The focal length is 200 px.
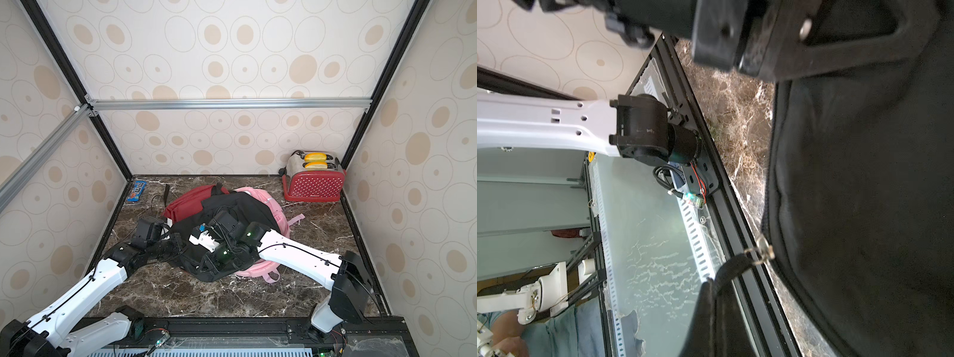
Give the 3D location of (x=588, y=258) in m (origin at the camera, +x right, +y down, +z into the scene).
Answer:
(-0.435, 0.255, 0.690)

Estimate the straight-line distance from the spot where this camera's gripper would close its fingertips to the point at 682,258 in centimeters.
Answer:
31.9

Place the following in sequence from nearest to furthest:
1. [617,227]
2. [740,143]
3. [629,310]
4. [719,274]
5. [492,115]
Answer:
[719,274]
[492,115]
[740,143]
[629,310]
[617,227]

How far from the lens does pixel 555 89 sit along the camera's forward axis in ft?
1.690

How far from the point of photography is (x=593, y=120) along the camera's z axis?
0.847 feet

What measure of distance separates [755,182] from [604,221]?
0.531 m

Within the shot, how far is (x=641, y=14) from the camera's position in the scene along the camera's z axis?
0.087m

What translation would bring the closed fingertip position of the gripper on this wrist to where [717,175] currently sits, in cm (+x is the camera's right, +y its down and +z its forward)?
(0.3, -5.5, 25.3)

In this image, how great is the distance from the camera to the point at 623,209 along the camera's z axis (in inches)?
22.11

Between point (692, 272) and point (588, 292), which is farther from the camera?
point (588, 292)

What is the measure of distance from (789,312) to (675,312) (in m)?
0.233

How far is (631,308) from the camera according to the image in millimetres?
496

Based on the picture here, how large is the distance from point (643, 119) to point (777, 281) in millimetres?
278

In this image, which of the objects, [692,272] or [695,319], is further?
[692,272]

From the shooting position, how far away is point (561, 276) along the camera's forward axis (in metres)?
0.736

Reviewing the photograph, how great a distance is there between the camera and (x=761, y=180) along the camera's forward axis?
303mm

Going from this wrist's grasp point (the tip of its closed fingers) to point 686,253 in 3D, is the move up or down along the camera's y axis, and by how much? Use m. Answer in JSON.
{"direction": "down", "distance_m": 0.085}

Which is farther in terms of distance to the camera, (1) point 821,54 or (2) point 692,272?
(2) point 692,272

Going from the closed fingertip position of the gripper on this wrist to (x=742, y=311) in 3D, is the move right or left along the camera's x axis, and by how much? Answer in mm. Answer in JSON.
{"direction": "right", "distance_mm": 41}

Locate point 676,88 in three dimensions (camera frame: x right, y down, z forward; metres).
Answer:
(-0.087, -0.185, 0.443)

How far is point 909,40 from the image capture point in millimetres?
90

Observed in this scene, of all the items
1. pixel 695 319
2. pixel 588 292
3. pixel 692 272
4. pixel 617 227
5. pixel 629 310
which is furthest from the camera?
pixel 588 292

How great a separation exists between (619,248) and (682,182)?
1.011 ft

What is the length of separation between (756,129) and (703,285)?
263 millimetres

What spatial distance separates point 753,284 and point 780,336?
0.217 ft

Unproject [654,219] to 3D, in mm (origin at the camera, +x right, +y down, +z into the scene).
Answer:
(-142, 88, 466)

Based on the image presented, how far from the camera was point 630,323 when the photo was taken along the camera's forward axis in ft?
1.625
